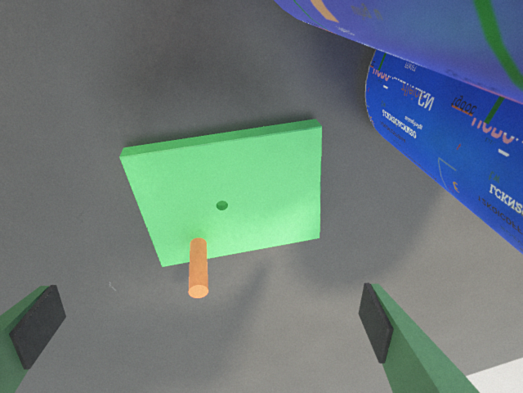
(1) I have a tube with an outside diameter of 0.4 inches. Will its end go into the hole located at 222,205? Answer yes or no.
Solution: no
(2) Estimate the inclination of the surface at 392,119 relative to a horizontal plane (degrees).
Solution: about 90°
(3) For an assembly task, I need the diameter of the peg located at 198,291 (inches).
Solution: about 0.3 inches
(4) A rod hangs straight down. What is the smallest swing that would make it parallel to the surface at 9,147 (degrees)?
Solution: about 90°
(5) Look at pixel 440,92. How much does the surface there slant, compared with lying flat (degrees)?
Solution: about 90°
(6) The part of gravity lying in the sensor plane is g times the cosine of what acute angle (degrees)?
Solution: about 55°
